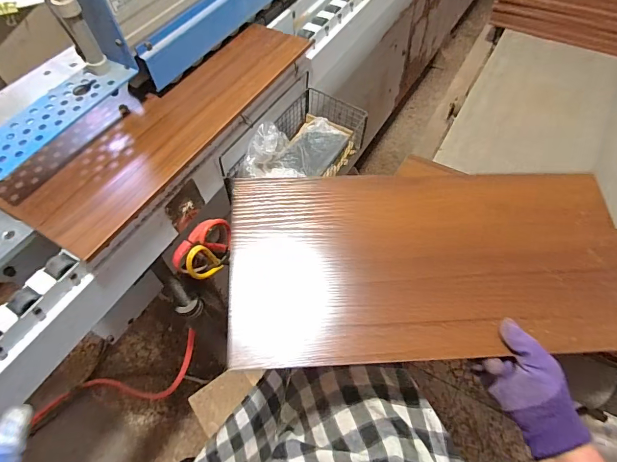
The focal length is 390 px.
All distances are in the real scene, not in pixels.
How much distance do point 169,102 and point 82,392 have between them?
1109mm

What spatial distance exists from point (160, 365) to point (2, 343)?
989 millimetres

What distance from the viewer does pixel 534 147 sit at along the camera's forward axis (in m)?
0.84

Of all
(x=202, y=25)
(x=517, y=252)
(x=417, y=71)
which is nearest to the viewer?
(x=517, y=252)

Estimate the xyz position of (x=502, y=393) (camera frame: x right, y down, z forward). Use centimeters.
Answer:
(22.4, 18.7, 43.7)

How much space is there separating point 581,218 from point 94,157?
66.3cm

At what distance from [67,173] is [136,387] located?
988mm

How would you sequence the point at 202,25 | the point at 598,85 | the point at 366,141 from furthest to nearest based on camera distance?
the point at 366,141
the point at 598,85
the point at 202,25

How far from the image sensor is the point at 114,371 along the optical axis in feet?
4.26

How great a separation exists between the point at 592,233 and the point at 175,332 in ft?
4.18

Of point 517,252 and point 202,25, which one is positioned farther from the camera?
point 202,25

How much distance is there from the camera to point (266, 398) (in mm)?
669

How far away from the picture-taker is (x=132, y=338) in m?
1.35

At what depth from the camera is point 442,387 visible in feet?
3.99

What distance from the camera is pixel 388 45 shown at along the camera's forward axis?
1370 mm

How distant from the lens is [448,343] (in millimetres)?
433

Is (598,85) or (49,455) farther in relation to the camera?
(49,455)

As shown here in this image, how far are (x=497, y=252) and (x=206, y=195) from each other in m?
0.42

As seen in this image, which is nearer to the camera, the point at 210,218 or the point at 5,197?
the point at 5,197

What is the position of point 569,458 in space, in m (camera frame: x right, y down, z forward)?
(0.270, 0.235, 0.391)

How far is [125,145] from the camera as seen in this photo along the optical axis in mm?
564

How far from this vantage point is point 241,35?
0.69 meters

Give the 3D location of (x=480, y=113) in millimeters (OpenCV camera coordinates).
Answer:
(401, -274, 888)
